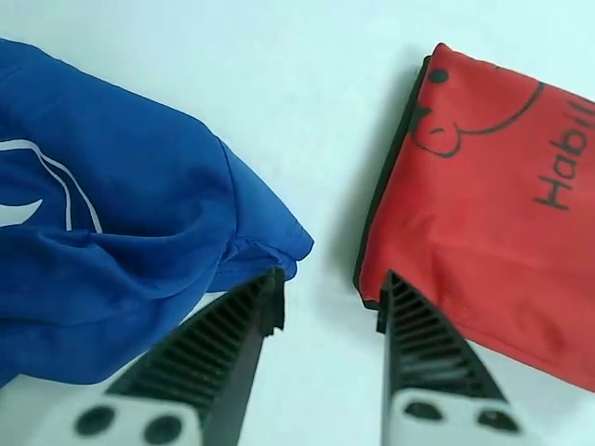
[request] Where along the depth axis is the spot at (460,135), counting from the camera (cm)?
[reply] 22.0 cm.
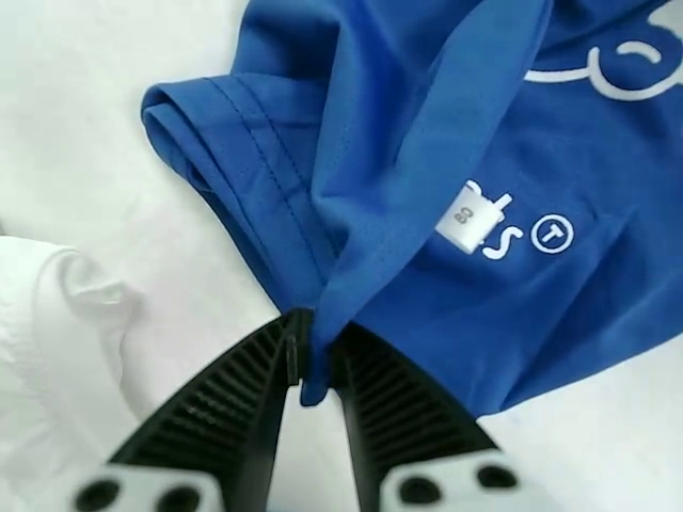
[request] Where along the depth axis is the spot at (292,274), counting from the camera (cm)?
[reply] 16.8 cm.
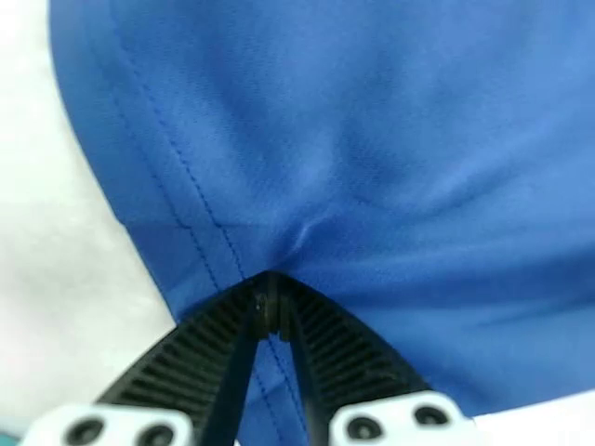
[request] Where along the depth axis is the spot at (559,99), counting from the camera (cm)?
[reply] 10.5 cm.
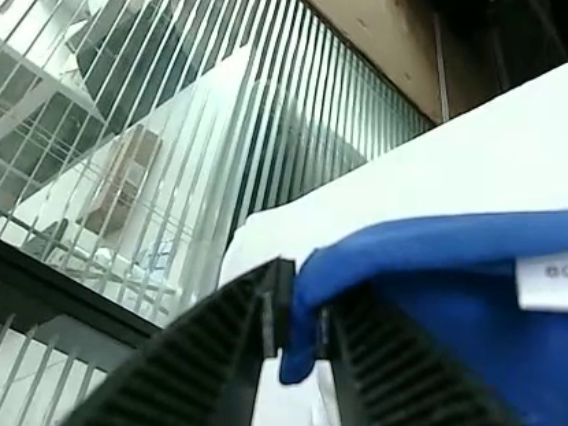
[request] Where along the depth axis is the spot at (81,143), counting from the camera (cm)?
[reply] 82.6 cm.
